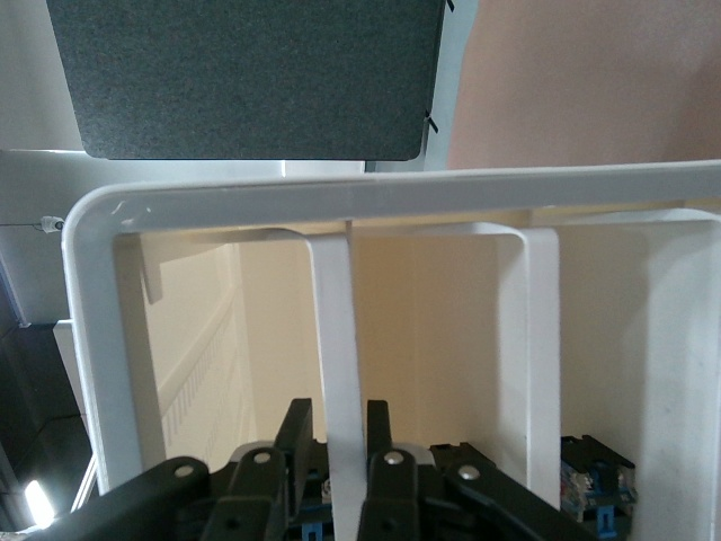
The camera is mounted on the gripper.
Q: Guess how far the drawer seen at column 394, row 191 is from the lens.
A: Estimated at 12.7 cm.
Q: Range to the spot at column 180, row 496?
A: 10.4 cm, roughly.
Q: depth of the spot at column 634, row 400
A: Roughly 19.5 cm.
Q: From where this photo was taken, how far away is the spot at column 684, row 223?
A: It's roughly 15.7 cm from the lens.
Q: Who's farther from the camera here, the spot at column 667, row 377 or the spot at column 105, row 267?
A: The spot at column 667, row 377, it's more distant.
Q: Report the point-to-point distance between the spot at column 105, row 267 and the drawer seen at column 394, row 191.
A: It's about 8.1 cm.
